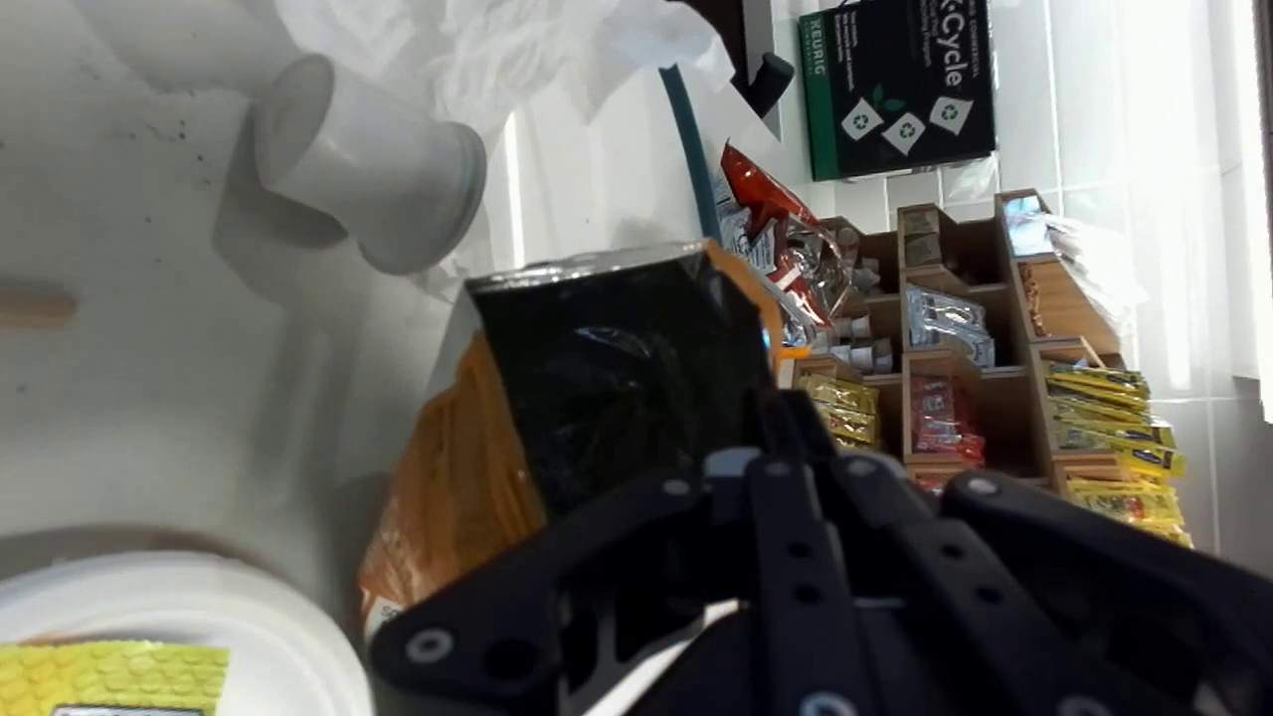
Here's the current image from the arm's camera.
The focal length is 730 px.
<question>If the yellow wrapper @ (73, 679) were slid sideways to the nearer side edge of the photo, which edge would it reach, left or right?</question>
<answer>Left.</answer>
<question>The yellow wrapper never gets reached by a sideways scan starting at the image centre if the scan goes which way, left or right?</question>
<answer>Right.</answer>
